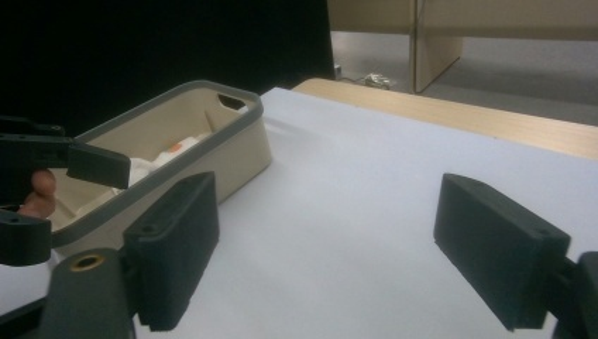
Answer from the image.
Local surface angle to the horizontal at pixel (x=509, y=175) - 0°
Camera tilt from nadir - 53°
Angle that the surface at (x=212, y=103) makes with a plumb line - 12°
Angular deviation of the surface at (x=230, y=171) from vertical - 4°
